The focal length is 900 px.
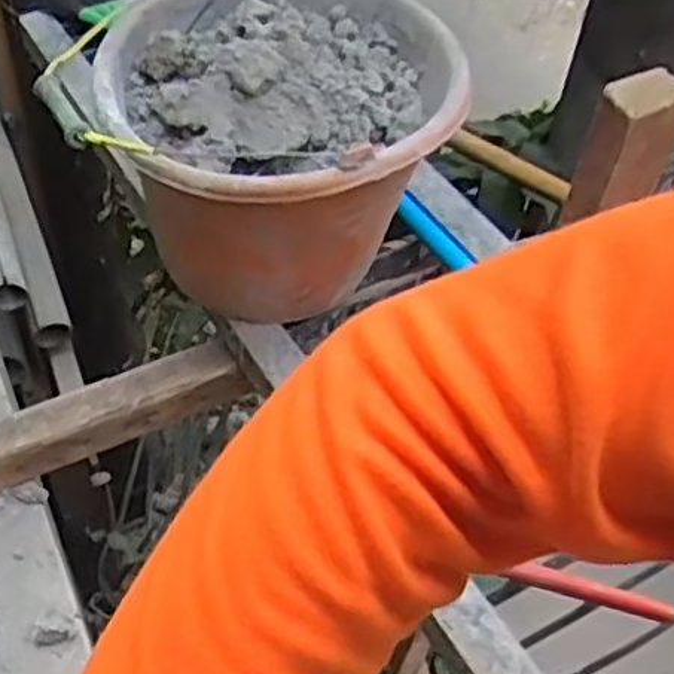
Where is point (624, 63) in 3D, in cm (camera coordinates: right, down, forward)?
(52.5, -51.1, 181.4)

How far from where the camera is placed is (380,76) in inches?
29.03

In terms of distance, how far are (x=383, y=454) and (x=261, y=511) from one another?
0.140 ft

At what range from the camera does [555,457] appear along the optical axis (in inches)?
10.73

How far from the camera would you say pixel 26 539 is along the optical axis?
722 mm

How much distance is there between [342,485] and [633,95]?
0.55 meters

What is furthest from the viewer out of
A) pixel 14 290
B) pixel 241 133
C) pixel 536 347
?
pixel 14 290

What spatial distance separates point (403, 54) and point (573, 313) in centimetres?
53.4

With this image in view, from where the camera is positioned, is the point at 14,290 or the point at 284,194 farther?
the point at 14,290

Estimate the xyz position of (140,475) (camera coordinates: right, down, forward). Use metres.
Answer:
(-0.493, 0.347, 2.202)

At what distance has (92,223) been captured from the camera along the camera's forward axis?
1566 millimetres

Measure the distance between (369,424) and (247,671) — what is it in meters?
0.09

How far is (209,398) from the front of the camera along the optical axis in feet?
2.59

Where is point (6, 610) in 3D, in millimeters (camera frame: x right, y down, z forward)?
(-264, 220, 684)

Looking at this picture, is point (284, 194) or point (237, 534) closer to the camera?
point (237, 534)

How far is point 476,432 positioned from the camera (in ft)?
0.92

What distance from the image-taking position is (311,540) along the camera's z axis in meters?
0.28

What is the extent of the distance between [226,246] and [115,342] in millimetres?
1190

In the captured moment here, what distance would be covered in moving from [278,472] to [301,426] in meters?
0.02

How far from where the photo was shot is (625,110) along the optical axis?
0.74m

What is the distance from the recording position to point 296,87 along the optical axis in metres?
0.69

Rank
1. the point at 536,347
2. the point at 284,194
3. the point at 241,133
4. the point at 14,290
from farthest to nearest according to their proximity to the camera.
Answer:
the point at 14,290, the point at 241,133, the point at 284,194, the point at 536,347
